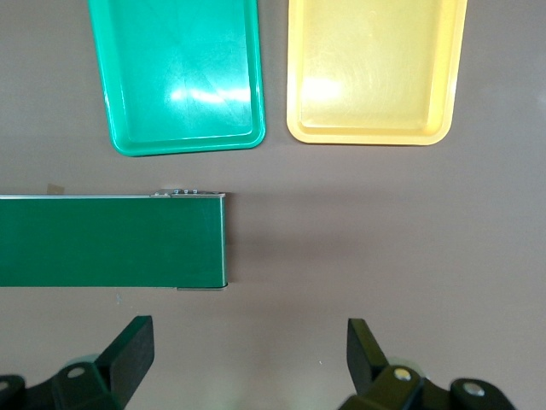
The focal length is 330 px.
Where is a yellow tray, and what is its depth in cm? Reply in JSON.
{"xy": [374, 63], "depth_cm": 53.0}
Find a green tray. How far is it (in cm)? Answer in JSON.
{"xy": [181, 66], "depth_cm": 53.2}
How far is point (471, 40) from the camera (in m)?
0.522
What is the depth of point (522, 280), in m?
0.610
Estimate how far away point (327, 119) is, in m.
0.549
